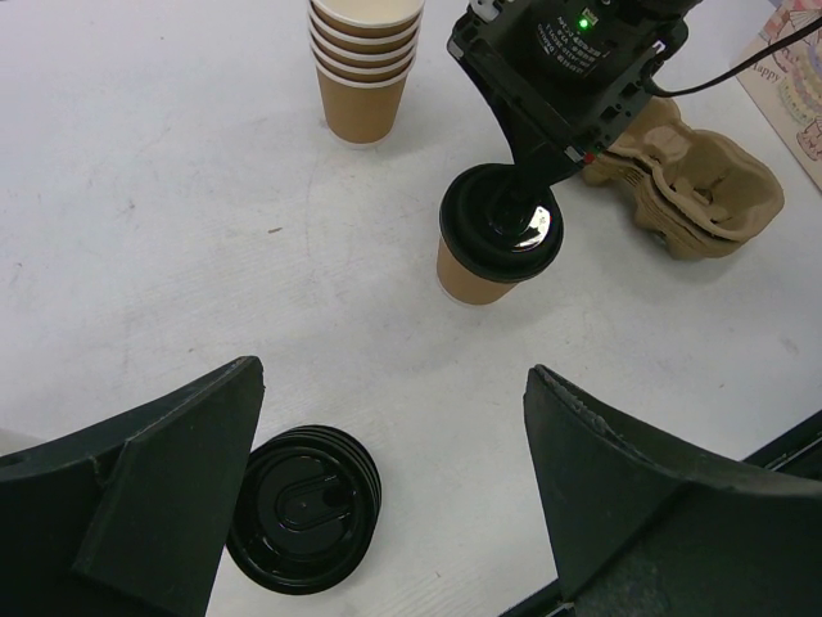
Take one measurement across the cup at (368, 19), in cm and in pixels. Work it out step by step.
True span ≈ 6.8 cm
Edge pixels: (320, 19), (416, 19)
Apparent span = 416 − 320 = 96 px
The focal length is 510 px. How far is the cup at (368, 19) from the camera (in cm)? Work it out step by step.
Distance = focal length × true span / apparent span = 510 × 6.8 / 96 = 36.1 cm
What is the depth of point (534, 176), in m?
0.311
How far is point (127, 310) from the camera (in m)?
0.395
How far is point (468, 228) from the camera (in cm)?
33.4
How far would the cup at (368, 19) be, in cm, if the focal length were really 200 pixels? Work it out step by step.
Distance = focal length × true span / apparent span = 200 × 6.8 / 96 = 14.2 cm
